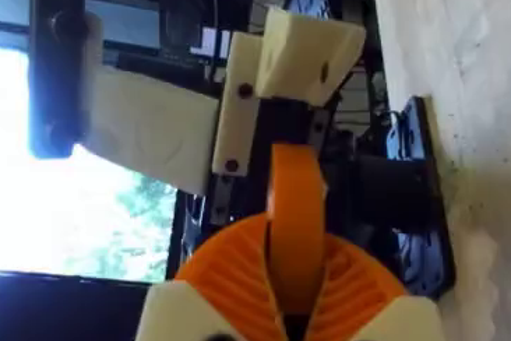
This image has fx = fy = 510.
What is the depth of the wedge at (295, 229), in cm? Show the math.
Real size ≈ 2.0 cm
Edges: (268, 229), (324, 229)
Apparent size = 324 - 268 = 56 px
Depth = focal length × real size / apparent size = 510 × 2.0 / 56 = 18.2 cm
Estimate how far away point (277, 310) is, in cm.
16.7
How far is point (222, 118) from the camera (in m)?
0.271
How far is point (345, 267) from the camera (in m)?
0.179
